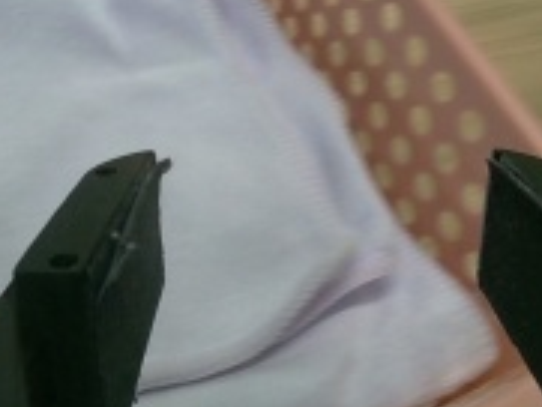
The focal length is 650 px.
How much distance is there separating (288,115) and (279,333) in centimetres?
8.1

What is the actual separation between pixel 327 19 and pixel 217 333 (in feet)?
0.410

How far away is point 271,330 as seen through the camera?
6.79 inches

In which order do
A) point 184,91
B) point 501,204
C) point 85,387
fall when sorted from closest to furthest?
1. point 85,387
2. point 501,204
3. point 184,91

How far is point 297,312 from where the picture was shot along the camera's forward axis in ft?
0.579

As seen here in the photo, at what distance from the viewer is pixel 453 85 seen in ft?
0.624

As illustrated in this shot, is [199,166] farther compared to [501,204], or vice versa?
[199,166]

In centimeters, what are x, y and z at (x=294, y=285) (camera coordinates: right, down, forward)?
(0.6, 2.2, 18.1)

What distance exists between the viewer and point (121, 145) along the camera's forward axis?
202 millimetres

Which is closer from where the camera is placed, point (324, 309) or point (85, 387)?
point (85, 387)

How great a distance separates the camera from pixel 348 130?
23.6 centimetres

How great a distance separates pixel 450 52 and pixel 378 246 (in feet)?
0.201

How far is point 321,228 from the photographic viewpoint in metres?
0.194

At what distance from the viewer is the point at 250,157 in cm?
20.7

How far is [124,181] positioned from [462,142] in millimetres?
129

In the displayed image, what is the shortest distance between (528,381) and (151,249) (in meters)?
0.088

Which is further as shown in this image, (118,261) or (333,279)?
(333,279)

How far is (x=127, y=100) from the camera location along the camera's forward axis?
0.693 ft

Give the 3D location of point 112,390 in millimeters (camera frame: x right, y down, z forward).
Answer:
(-18, 21, 75)

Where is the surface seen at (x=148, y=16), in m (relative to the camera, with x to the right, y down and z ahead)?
(-0.044, -0.068, 0.230)

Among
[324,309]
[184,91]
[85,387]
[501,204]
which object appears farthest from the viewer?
[184,91]

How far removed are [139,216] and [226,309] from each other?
93 millimetres

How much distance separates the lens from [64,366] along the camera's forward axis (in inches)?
2.79
